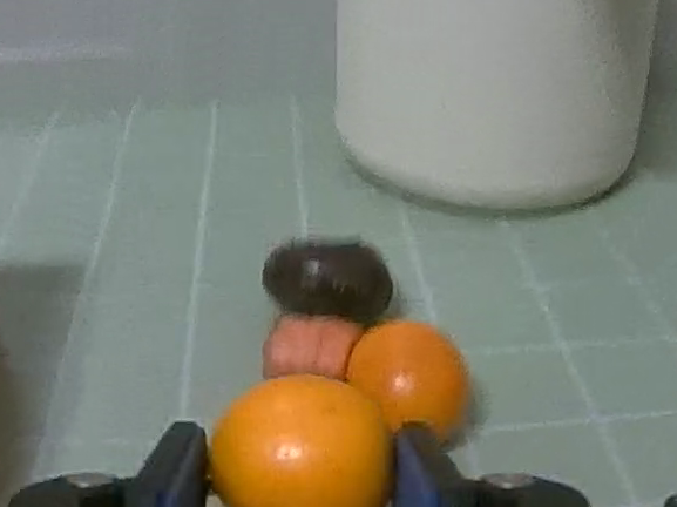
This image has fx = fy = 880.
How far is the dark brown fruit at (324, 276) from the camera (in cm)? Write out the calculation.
True size ≈ 3.8 cm
Endpoints: (263, 267), (393, 287)
Apparent size = √((393 − 263)² + (287 − 267)²) = 132 px
Distance from the camera = focal length × true size / apparent size = 880 × 3.8 / 132 = 25.3 cm
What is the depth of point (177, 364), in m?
0.249
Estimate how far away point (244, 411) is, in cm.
14.5
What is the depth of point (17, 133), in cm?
40.2
